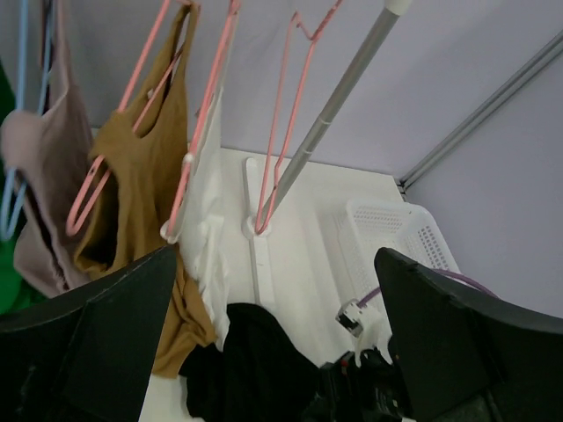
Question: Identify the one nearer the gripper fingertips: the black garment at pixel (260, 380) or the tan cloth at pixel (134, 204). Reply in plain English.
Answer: That's the tan cloth.

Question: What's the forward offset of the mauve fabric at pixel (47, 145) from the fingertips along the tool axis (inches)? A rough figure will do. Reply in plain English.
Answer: Estimated 6 inches.

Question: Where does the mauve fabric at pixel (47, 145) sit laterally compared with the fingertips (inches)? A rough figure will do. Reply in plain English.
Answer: Estimate: 8 inches left.

